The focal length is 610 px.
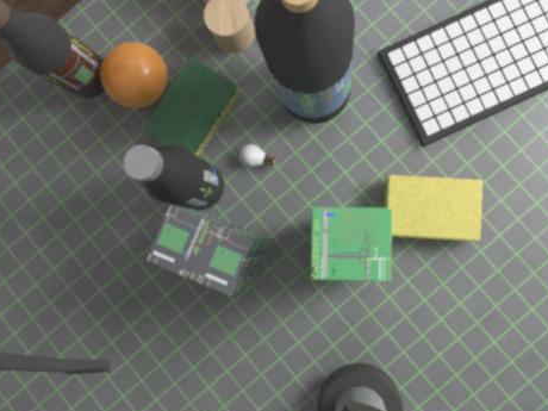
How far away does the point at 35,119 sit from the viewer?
2.587 ft

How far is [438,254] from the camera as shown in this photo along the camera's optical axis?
724mm

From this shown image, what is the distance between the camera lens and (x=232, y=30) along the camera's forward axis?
69.8cm

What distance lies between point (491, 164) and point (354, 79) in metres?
0.197

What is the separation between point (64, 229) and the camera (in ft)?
2.545

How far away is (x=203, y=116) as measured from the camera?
73.7 cm

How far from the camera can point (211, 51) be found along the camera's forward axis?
76.8cm

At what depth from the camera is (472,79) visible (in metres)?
0.714

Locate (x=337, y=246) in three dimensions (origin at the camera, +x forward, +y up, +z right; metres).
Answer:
(0.535, -0.035, 0.056)

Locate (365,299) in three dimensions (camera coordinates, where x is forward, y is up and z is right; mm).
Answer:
(730, -113, 110)

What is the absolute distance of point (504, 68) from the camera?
711mm

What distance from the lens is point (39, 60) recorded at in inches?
25.02

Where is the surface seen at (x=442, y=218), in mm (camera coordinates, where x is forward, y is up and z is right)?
(686, -14, 192)
